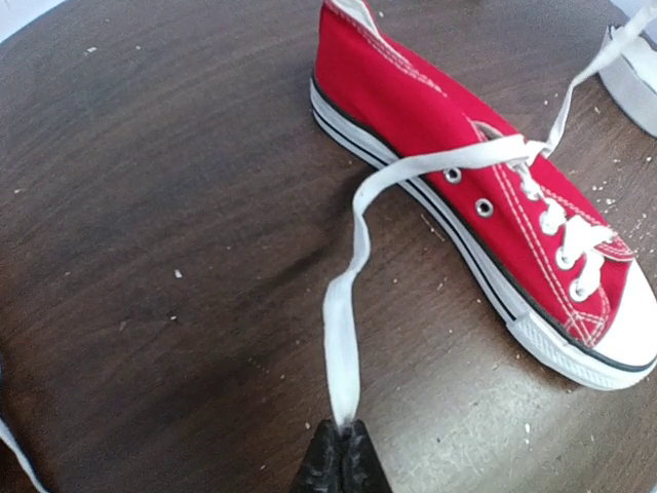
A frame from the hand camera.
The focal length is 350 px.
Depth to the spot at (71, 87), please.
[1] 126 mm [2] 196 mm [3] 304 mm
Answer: [2] 196 mm
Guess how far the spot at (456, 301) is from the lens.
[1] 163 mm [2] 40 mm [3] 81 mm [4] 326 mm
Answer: [1] 163 mm
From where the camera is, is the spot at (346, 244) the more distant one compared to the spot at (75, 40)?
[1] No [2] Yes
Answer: [1] No
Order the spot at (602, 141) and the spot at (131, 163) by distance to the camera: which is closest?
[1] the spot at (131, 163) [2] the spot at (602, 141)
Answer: [1] the spot at (131, 163)
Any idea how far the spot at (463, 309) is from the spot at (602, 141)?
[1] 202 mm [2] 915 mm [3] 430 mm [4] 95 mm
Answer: [1] 202 mm
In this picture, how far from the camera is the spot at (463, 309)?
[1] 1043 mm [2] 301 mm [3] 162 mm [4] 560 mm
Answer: [3] 162 mm
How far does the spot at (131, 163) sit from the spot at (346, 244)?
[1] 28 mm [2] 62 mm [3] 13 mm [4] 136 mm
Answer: [4] 136 mm
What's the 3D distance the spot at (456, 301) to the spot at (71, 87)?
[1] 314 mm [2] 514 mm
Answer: [1] 314 mm
